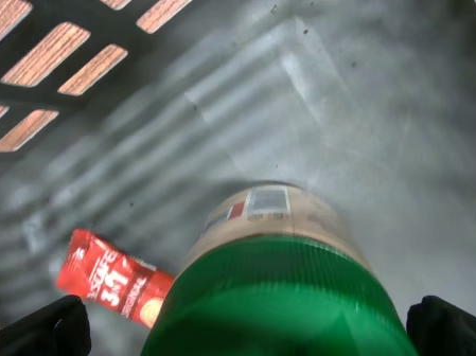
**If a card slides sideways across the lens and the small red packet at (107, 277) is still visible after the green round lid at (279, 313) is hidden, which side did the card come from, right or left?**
right

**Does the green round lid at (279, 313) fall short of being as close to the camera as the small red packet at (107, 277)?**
no

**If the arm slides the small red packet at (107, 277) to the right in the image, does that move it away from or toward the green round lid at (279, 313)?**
toward

